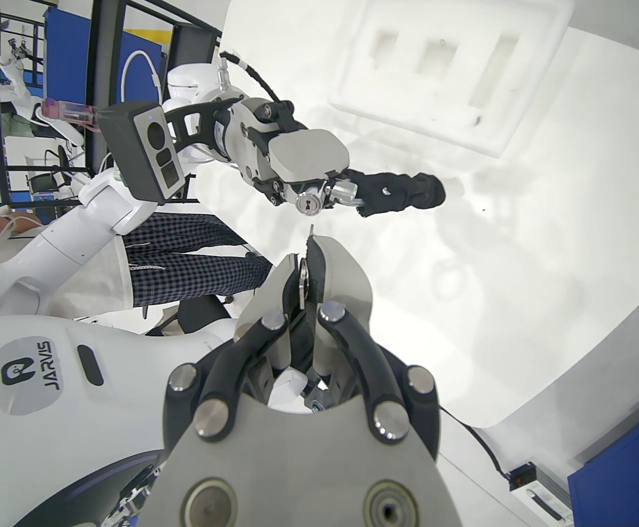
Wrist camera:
[request] What's the depth of the keyhole at pixel <308, 203> in this frame?
[a] 25.6 centimetres
[b] 40.4 centimetres
[c] 16.2 centimetres
[reply] c
[request] Of the point at <387, 292> and the point at <267, 320>, which is a longer way from the camera?
[a] the point at <387, 292>
[b] the point at <267, 320>
[reply] a
[request] So is the point at <525, 214> further from the camera than 20 centimetres, would you say?
[a] No
[b] Yes
[reply] b
